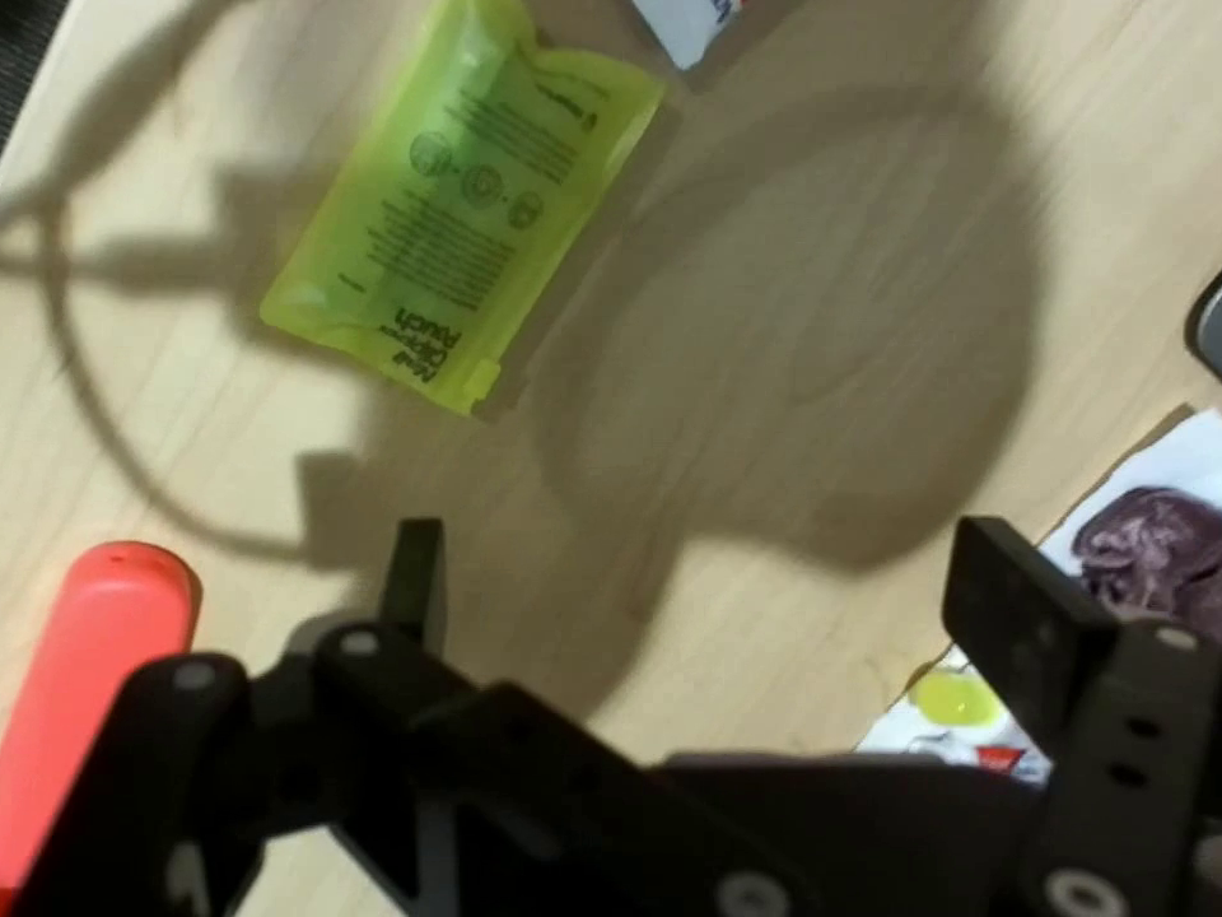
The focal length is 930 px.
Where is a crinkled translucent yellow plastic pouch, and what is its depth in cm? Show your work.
Location: (489, 157)
Edges: (367, 363), (551, 49)
Size in the image = √((551 − 367)² + (363 − 49)²) = 364 px
True size ≈ 8.6 cm
Distance = focal length × true size / size in the image = 930 × 8.6 / 364 = 22.0 cm
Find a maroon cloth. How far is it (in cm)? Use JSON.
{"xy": [1162, 552], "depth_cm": 34.7}
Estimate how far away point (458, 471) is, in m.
0.27
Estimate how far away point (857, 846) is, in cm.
8.5
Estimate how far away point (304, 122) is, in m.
0.22
